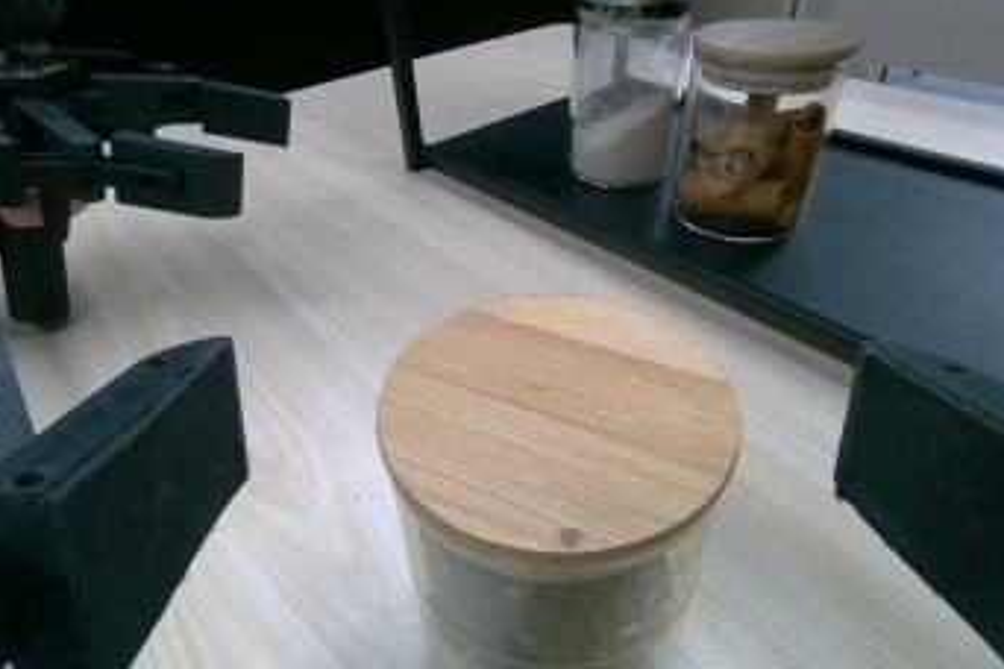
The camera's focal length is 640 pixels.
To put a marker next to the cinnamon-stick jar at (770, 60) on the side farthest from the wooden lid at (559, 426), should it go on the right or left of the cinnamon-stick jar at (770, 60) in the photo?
Right.
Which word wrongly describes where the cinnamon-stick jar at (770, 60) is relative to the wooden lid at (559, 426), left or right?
Left.
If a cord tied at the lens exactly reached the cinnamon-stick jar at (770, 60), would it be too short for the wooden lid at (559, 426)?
No.
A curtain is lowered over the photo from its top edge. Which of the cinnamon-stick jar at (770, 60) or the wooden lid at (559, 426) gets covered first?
The cinnamon-stick jar.
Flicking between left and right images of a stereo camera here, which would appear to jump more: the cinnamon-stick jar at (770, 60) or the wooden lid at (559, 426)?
The wooden lid.
